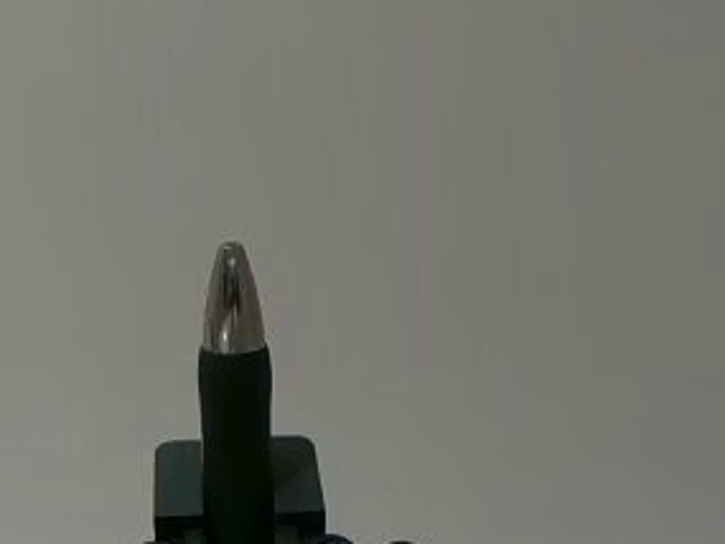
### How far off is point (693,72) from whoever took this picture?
10.8 inches

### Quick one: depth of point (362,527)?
14.7 inches

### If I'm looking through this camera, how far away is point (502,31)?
10.9 inches

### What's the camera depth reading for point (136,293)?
13.5 inches

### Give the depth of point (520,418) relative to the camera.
13.3 inches

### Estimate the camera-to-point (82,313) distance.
13.9 inches

